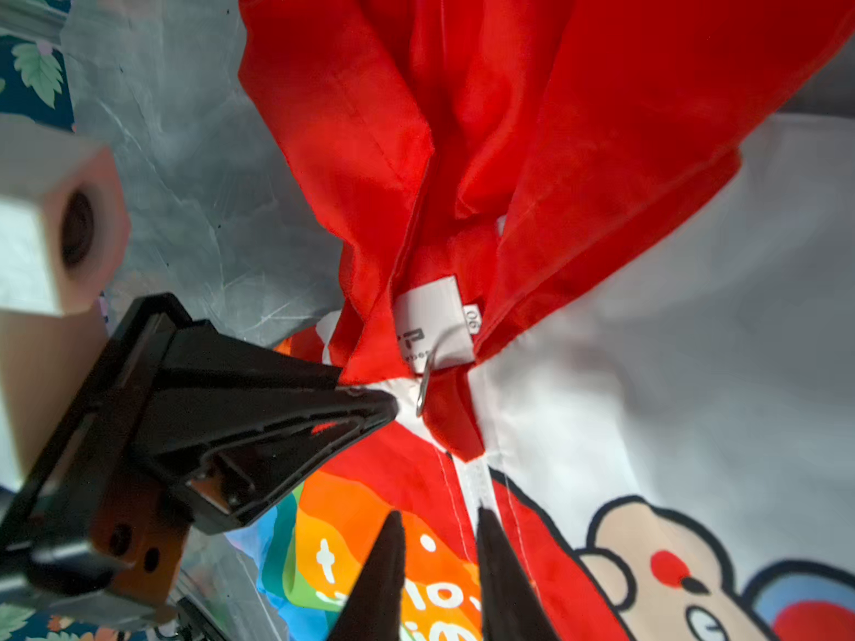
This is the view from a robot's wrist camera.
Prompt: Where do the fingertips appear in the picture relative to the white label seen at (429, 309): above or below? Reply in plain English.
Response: The fingertips appear below the white label seen at (429, 309) in the picture.

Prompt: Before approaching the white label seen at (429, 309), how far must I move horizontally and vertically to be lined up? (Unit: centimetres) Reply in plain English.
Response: 0.2 cm right and 3.0 cm up, then it's aligned.

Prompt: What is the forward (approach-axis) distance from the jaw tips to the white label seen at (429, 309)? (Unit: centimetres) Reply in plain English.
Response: 6.5 cm.

